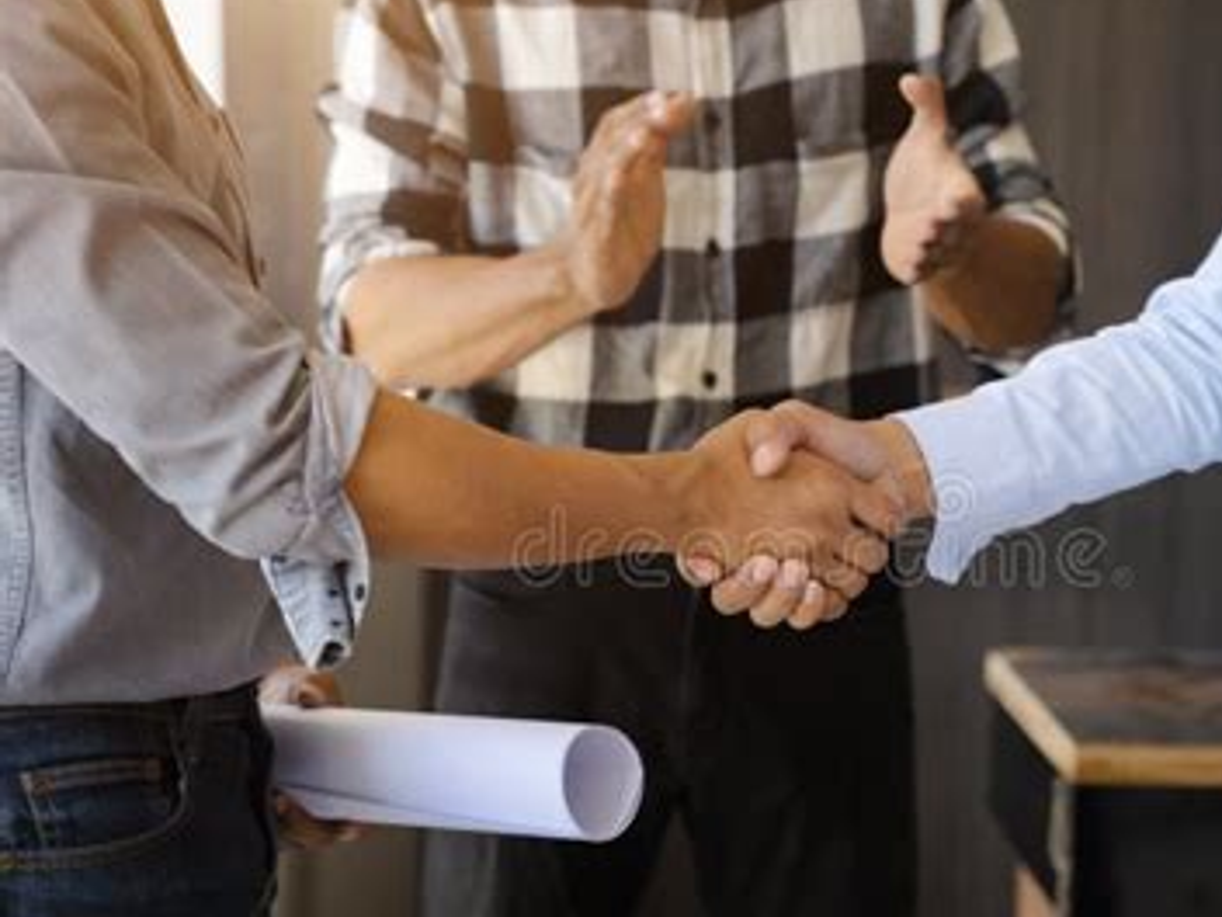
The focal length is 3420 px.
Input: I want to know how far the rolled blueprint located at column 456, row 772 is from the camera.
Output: 240 cm.
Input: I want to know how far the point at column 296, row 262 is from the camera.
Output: 333 cm.
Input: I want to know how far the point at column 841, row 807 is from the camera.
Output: 300 cm.
